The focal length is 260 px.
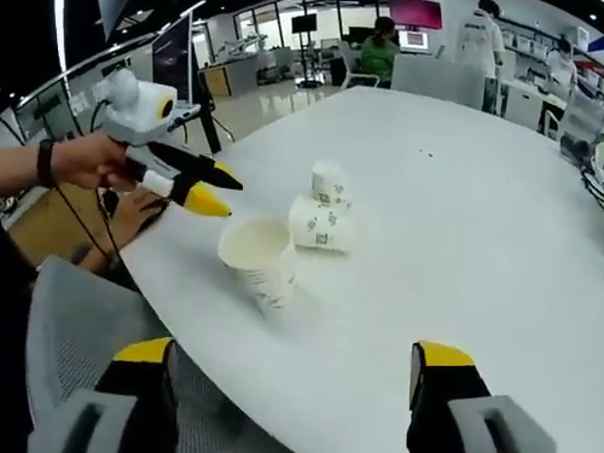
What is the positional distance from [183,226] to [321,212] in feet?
0.895

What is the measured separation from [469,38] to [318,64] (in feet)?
10.801

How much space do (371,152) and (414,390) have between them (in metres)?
0.550

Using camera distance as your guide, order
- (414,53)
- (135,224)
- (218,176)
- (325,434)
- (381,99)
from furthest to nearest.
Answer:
(414,53) → (381,99) → (135,224) → (218,176) → (325,434)

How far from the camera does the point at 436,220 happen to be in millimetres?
376

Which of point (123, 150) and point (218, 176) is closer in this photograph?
point (123, 150)

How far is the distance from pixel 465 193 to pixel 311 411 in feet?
1.471

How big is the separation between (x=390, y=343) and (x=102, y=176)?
385 mm

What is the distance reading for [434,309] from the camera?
0.267m

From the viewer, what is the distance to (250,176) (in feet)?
1.767

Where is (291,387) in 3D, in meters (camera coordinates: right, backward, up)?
(-0.009, -0.225, -0.167)

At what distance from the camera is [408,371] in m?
0.219

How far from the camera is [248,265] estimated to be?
23.4cm

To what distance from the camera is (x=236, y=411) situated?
0.705 ft

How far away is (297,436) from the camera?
7.21 inches

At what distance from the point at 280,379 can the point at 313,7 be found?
5669 mm

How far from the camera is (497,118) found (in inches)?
28.76

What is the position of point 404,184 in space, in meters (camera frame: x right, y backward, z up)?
(0.197, -0.457, 0.080)

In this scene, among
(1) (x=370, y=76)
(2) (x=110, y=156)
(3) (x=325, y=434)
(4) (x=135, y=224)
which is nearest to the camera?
(3) (x=325, y=434)

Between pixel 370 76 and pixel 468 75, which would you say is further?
pixel 370 76

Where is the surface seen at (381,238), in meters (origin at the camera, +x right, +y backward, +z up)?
(0.117, -0.363, -0.018)

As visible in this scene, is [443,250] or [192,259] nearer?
[443,250]

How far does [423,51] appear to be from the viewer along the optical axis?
1959mm
